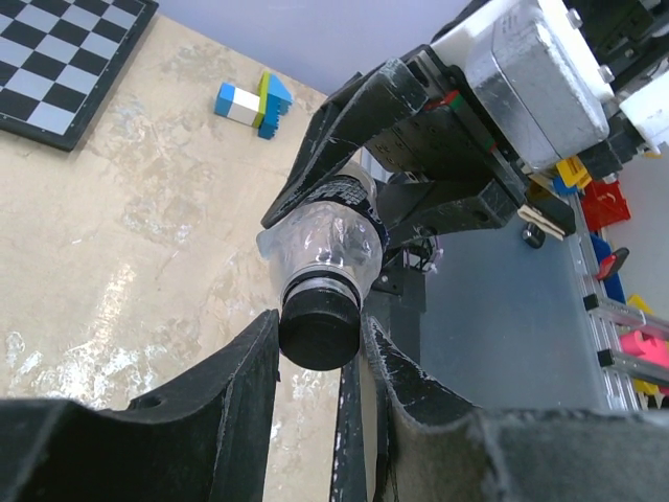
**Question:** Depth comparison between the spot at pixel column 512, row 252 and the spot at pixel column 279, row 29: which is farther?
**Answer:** The spot at pixel column 512, row 252

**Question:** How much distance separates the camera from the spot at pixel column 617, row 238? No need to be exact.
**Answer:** 238 centimeters

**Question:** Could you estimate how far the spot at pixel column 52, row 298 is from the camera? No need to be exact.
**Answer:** 39 centimeters

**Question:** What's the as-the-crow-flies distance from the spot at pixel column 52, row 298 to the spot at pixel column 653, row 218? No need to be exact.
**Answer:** 270 centimeters

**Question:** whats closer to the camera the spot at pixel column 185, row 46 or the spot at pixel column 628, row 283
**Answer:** The spot at pixel column 185, row 46

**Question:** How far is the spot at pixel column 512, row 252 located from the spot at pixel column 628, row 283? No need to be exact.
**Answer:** 190 centimeters

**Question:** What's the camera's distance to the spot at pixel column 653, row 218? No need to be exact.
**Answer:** 220 centimeters

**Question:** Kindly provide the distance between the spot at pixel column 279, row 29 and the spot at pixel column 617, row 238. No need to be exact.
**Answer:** 245 centimeters

